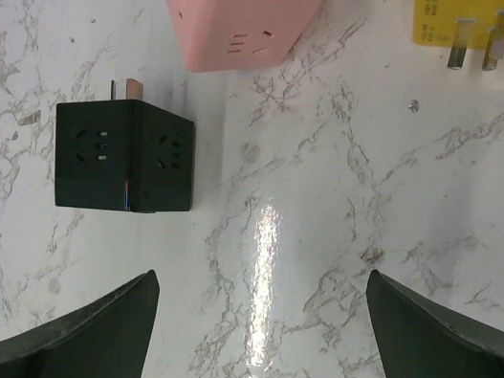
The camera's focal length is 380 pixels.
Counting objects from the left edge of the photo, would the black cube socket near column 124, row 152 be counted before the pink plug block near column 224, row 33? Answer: yes
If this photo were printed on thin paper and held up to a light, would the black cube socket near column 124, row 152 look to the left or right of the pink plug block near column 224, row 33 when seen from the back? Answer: right
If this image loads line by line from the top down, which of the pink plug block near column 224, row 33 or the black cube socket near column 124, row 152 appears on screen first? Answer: the pink plug block
